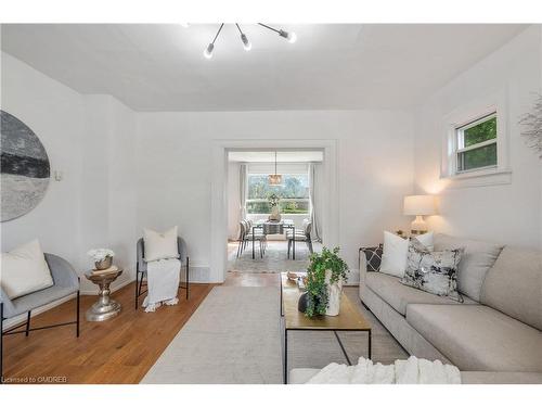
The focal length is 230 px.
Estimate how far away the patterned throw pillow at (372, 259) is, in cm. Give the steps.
Edge pixels: (371, 246), (371, 271)
Real span: about 28.8 cm
Span in the image = 271 - 246 = 25 px
Distance = focal length * real span / span in the image = 230 * 28.8 / 25 = 265.0 cm
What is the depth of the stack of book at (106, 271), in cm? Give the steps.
Edge pixels: (89, 275), (119, 271)
Real span: about 32.2 cm
Span in the image = sqrt((119 - 89)^2 + (275 - 271)^2) = 30 px
Distance = focal length * real span / span in the image = 230 * 32.2 / 30 = 246.9 cm
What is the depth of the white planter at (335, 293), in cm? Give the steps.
Edge pixels: (330, 271), (329, 316)
Real span: about 32.2 cm
Span in the image = sqrt((330 - 329)^2 + (316 - 271)^2) = 45 px
Distance = focal length * real span / span in the image = 230 * 32.2 / 45 = 164.6 cm
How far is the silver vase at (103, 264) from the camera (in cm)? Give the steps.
Edge pixels: (95, 267), (113, 258)
Real span: about 21.6 cm
Span in the image = sqrt((113 - 95)^2 + (267 - 258)^2) = 20 px
Distance = focal length * real span / span in the image = 230 * 21.6 / 20 = 248.4 cm
